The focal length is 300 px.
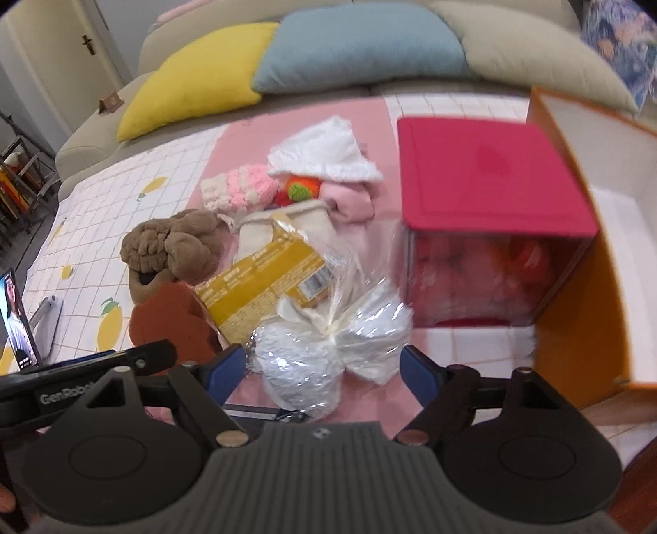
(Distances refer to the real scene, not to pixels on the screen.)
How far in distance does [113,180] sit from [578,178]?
742mm

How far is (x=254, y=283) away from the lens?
23.0 centimetres

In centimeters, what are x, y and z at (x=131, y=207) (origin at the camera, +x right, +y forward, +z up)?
(-32.6, 43.8, 11.8)

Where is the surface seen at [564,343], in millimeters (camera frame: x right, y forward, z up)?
(151, 147, -42)

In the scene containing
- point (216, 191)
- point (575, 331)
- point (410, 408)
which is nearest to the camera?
point (575, 331)

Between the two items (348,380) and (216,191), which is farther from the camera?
(216,191)

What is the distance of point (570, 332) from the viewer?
14.1 cm

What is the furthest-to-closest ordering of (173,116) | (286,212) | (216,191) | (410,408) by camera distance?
1. (173,116)
2. (216,191)
3. (286,212)
4. (410,408)

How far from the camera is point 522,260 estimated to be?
15.4 cm

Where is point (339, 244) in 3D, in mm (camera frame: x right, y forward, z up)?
(13, 275, 29)

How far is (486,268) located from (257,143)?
39.8 centimetres

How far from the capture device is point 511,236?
0.466ft

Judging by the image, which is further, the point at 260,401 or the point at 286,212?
the point at 286,212

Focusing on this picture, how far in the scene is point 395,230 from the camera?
0.941ft

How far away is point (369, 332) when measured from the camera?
18.3 cm

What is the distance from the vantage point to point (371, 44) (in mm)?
435

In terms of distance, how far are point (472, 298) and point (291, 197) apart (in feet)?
0.625

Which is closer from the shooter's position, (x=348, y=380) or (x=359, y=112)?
(x=348, y=380)

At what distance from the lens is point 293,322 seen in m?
0.195

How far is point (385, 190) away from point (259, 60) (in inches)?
17.59

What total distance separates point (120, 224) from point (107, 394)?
46.2 cm

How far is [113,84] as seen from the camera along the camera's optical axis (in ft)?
6.434

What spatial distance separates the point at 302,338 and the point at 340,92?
52.2cm
